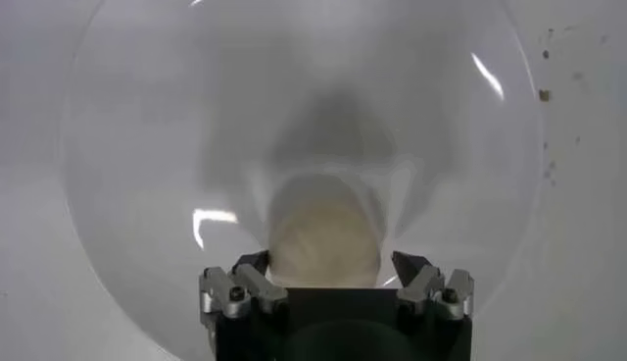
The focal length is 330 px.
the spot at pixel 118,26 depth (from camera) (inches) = 8
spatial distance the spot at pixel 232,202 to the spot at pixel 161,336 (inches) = 4
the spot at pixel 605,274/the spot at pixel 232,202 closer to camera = spot at pixel 232,202
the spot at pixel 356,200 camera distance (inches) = 9
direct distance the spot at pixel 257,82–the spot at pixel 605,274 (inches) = 13
